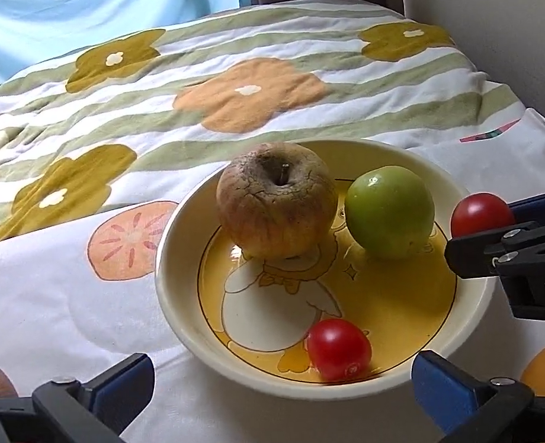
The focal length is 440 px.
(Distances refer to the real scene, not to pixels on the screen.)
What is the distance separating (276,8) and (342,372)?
3.692ft

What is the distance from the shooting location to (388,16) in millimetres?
1081

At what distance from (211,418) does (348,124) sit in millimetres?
589

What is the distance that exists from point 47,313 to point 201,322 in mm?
125

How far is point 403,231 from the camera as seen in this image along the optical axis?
245 millimetres

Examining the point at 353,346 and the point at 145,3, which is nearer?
the point at 353,346

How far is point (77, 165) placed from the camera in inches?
28.62

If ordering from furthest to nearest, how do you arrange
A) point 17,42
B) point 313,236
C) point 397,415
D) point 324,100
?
1. point 17,42
2. point 324,100
3. point 313,236
4. point 397,415

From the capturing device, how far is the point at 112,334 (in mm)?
262

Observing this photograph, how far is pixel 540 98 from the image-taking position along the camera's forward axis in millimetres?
850

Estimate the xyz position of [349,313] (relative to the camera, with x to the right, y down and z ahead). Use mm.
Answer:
(44, 52, 247)

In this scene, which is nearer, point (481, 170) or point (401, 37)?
point (481, 170)

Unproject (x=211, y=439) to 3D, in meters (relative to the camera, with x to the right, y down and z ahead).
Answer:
(-0.032, 0.112, 0.207)

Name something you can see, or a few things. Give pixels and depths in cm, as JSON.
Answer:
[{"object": "wrinkled apple", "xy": [277, 209], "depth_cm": 23.9}, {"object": "plate", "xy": [184, 321], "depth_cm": 22.7}]

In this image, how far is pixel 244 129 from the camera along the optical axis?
742 mm

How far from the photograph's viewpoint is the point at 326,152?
12.75 inches

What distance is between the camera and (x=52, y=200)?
67.0 centimetres

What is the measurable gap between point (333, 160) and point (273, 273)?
0.102 meters
